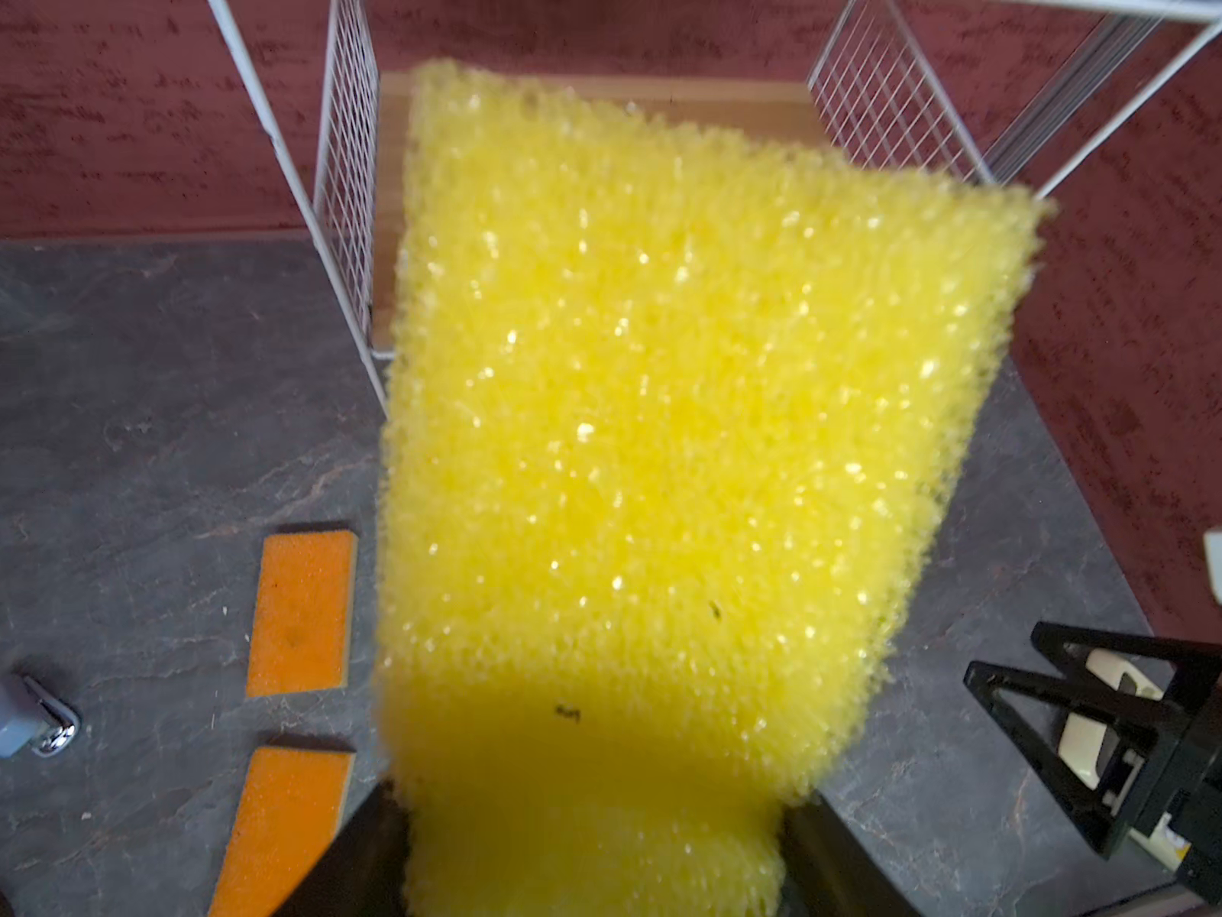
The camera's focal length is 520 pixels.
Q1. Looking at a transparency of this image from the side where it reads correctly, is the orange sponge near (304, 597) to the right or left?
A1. Left

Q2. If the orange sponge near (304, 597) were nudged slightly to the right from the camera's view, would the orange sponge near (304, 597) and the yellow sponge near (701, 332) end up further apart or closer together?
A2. Closer together

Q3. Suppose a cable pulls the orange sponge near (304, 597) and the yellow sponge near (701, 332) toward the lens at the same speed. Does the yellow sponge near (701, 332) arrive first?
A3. Yes

